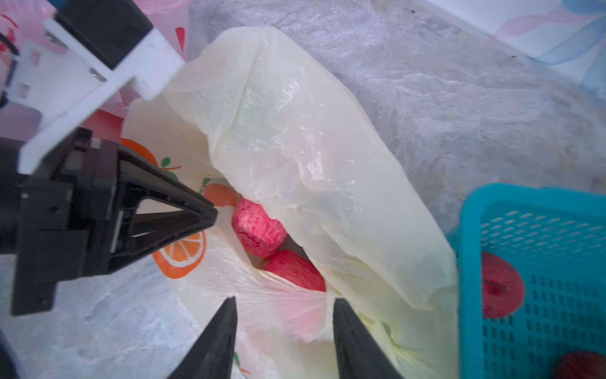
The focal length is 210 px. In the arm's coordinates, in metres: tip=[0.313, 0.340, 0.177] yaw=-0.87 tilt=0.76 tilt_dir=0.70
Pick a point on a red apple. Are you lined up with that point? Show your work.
Red apple: pixel (295, 268)
Spot straight below the gripper: (291, 284)
Error right in the picture: about 0.005 m
Error up in the picture: about 0.013 m
Picture right, in the arm's axes = (cos(yaw), sin(yaw)) = (cos(-0.87), sin(-0.87)) = (0.645, -0.764)
Picture up, in the arm's axes = (-sin(yaw), cos(yaw)) = (0.764, 0.645)
Move = error right * picture right + error up * picture up = 0.005 * (0.645, -0.764) + 0.013 * (0.764, 0.645) = (0.013, 0.005) m
New position = tip + move = (0.313, 0.340) + (0.013, 0.005) = (0.326, 0.345) m
Distance to move = sqrt(0.013^2 + 0.005^2) = 0.014 m
Lined up (within 0.02 m)? 0.014 < 0.02, so yes
